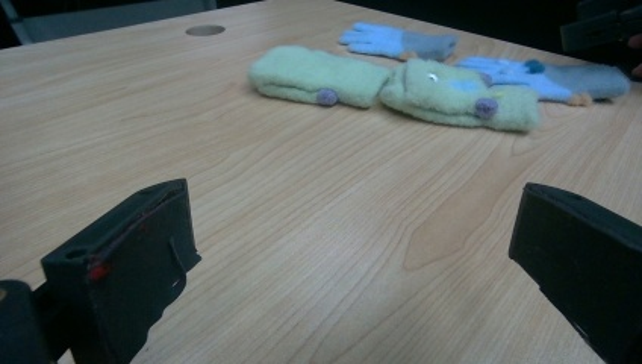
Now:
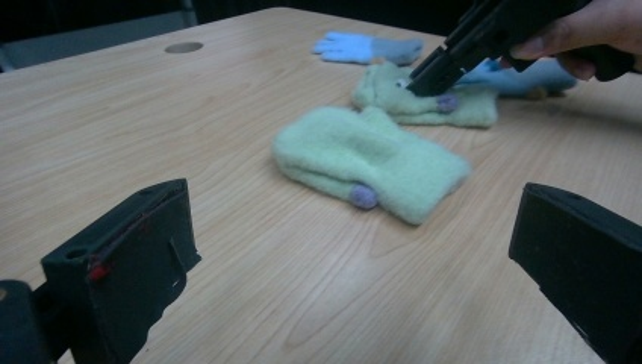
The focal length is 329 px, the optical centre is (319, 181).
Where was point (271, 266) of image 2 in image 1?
[295, 271]
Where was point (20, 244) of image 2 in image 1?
[28, 228]
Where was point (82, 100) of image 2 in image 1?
[99, 79]
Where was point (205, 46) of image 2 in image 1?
[227, 30]
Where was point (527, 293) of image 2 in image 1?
hidden
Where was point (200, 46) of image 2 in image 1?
[222, 29]
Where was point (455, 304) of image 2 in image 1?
[500, 330]
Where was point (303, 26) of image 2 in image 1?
[329, 15]
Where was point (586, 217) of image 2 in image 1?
on the gripper
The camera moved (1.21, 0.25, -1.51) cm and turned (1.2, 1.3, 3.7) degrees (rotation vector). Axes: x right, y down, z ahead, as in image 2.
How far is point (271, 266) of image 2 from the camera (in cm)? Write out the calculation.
Same point in image 1: (295, 271)
Lens distortion: small
Without the rotation = (295, 271) rotated by (-1.2, -1.3, -3.7) degrees = (293, 280)
Disparity in x = 293 - 271 = 22 px
Pixels from centre = 293 - 319 = -26 px
Depth = (focal length * move right - pixels from centre * move ahead) / disparity = (329 * 1.21 - (-26) * (-1.51)) / 22 = (398.09 - 39.26) / 22 = 358.83 / 22 = 16.3 cm
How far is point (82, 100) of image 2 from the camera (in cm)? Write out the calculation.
Same point in image 1: (99, 79)
Lens distortion: small
Without the rotation = (99, 79) rotated by (-1.2, -1.3, -3.7) degrees = (83, 100)
Disparity in x = 83 - 82 = 1 px, too small to triangulate
Depth ≈ 31.6 cm
